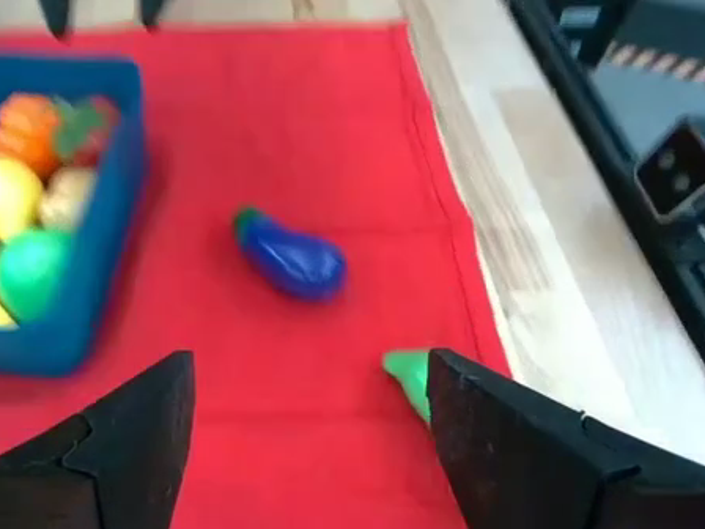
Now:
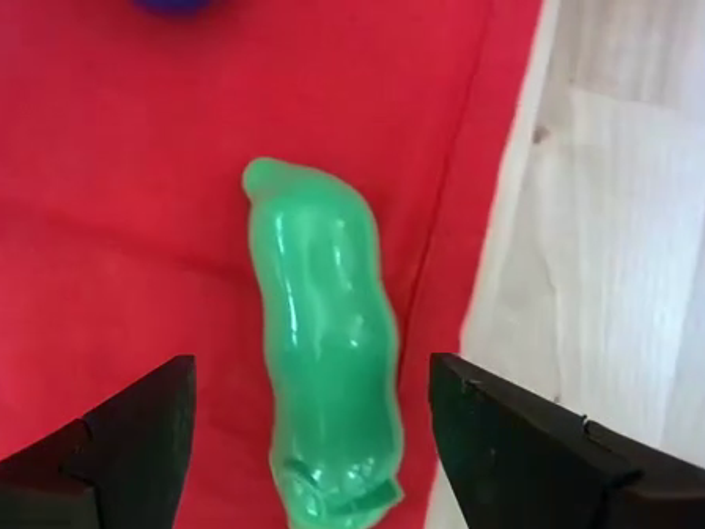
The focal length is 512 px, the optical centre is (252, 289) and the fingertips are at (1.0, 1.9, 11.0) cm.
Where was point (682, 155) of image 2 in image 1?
[572, 308]
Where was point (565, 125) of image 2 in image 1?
[515, 307]
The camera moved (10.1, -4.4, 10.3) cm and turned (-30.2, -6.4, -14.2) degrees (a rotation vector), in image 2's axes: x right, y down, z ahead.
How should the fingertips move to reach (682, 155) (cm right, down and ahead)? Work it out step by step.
Same point in image 1: (572, 308)
Lens distortion: small, but there's too little parallax to triangulate reliably
Depth ≈ 13.0 cm
Right of the camera ≈ 11.1 cm
Down from the camera ≈ -3.5 cm
Offset = (right, down, depth) − fingertips = (11.1, -3.5, 13.0) − (1.0, 1.9, 11.0) = (10.1, -5.4, 2.0) cm
Between the fingers? no
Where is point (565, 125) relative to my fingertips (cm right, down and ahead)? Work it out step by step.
Same point in image 1: (515, 307)
Lens distortion: small
With the camera's turn undone = (515, 307) rotated by (30.2, 6.4, 14.2) degrees = (645, 98)
Parallax in x = 645 − 565 = 80 px
Pixels from centre = 645 − 252 = 393 px
Depth = (focal length × move right − pixels from centre × move ahead) / parallax = (512 × 10.1 − 393 × 10.3) / 80 = (5171.2 − 4047.9) / 80 = 1123.3 / 80 = 14.0 cm
Right of the camera = (x − centre x) × depth / focal length = (565 − 252) × 14.0 / 512 = 8.6 cm
Down from the camera = (y − centre y) × depth / focal length = (125 − 289) × 14.0 / 512 = -4.5 cm
Offset = (right, down, depth) − fingertips = (8.6, -4.5, 14.0) − (1.0, 1.9, 11.0) = (7.6, -6.4, 3.0) cm
Between the fingers? no
